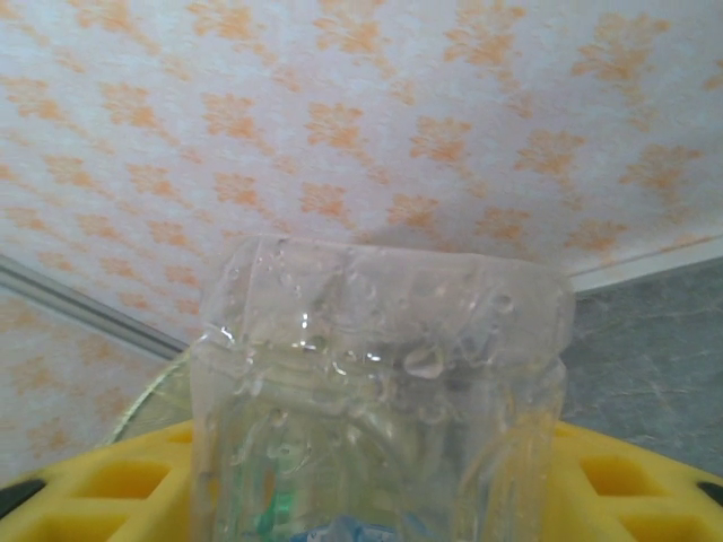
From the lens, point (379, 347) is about 0.069 m away.
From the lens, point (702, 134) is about 0.346 m away.
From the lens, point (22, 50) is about 0.367 m away.
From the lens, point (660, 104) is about 0.331 m away.
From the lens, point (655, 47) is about 0.299 m away.
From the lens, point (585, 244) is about 0.462 m away.
